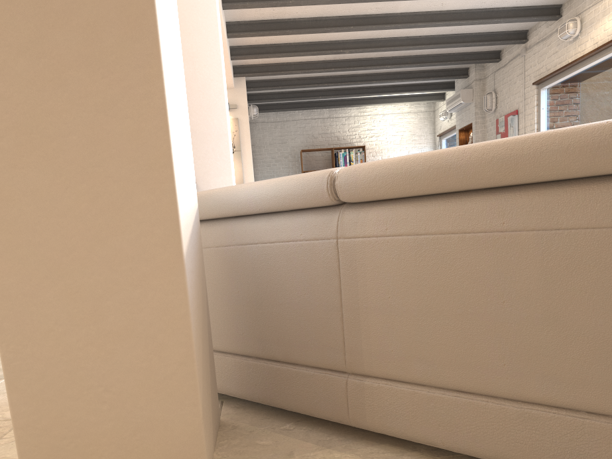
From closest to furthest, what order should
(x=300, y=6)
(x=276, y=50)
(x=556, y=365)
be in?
(x=556, y=365), (x=300, y=6), (x=276, y=50)

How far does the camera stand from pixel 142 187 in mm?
1338

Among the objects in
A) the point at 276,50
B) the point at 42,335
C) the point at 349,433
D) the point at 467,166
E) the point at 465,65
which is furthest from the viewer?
the point at 465,65

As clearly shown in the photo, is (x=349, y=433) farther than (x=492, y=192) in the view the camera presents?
Yes

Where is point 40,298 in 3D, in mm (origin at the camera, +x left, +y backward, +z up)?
(609, -1316, -156)

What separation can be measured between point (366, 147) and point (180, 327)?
11.7 m

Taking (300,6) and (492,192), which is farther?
(300,6)

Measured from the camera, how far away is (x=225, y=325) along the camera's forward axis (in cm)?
189

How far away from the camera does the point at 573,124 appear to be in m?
7.56

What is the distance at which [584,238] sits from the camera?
42.4 inches

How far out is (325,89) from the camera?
436 inches

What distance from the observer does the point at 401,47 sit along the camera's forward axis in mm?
8427

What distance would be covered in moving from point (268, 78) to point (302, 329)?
885 cm

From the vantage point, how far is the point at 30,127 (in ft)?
4.33

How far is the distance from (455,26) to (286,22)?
2.33 m

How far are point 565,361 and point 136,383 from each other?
946 millimetres

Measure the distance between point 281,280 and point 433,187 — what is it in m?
0.56

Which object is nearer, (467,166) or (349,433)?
(467,166)

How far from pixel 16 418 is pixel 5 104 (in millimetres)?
705

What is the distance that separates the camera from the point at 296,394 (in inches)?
65.3

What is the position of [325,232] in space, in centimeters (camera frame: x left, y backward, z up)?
(-5, -155, -1)

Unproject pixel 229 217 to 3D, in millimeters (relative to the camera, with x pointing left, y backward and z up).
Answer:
(245, -1897, 34)

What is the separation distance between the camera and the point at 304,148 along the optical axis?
41.6ft
